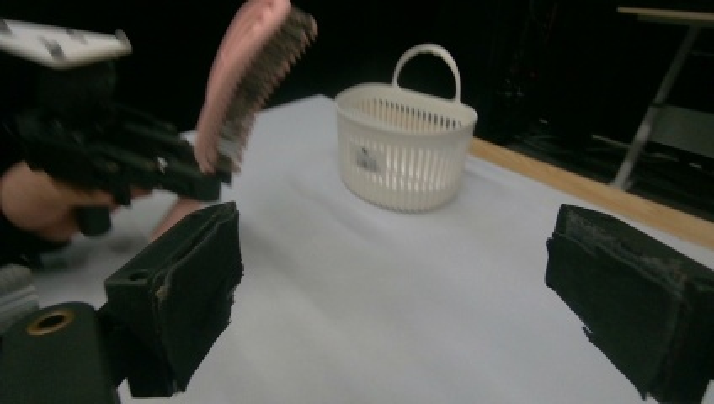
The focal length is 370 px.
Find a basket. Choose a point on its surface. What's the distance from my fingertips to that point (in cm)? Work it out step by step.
Where the fingertips would meet: at (385, 229), depth ~ 11.2 cm
Basket: at (404, 143), depth ~ 35.7 cm
Forward = object depth - fingertip depth = 35.7 - 11.2 = 24.5 cm
Right of the fingertips ~ 3.9 cm
Down from the fingertips ~ -6.6 cm
Distance = sqrt(forward**2 + right**2 + down**2) = sqrt(24.5**2 + 3.9**2 + (-6.6)**2) = 25.7 cm
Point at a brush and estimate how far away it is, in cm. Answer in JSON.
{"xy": [243, 79], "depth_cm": 21.7}
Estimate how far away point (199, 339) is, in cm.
7.3
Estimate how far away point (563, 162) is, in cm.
188.8
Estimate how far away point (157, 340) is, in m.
0.06
